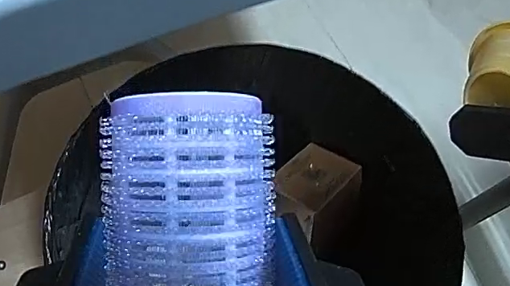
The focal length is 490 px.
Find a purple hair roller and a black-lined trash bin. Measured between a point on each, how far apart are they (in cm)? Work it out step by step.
Purple hair roller: pixel (188, 243), depth: about 10.0 cm
Black-lined trash bin: pixel (425, 182), depth: about 27.4 cm
Difference across the image: about 14.6 cm
Depth difference = 27.4 - 10.0 = 17.4 cm
Straight-line distance = sqrt(difference across the image^2 + depth difference^2) = sqrt(14.6^2 + 17.4^2) = 22.7 cm
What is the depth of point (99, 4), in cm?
12.5
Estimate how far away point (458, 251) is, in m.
0.244
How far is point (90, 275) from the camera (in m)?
0.096
